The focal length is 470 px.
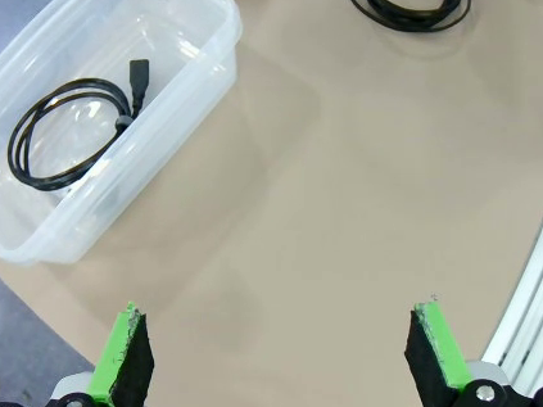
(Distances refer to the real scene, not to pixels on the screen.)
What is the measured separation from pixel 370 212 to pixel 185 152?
0.207 meters

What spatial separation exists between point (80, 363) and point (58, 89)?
1099 millimetres

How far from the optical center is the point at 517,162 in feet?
1.511

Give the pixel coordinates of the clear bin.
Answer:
[199,4]

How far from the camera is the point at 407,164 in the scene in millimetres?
471

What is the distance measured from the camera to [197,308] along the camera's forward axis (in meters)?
0.447

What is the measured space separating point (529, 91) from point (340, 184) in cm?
26.2

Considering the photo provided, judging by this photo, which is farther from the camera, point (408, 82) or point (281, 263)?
point (408, 82)

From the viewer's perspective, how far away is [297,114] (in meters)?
0.501

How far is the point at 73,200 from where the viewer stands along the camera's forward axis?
0.373m

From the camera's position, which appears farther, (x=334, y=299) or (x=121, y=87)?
(x=121, y=87)

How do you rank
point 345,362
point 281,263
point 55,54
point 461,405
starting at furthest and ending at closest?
1. point 55,54
2. point 281,263
3. point 345,362
4. point 461,405

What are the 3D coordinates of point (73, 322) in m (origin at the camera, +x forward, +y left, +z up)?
(0.454, 0.210, -0.127)

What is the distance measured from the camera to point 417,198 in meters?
0.460

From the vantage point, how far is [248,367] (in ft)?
1.392

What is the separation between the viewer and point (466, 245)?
440 mm

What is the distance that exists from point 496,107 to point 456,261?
18.8cm

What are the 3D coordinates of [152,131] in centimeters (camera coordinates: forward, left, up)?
(40.3, 10.7, 6.4)
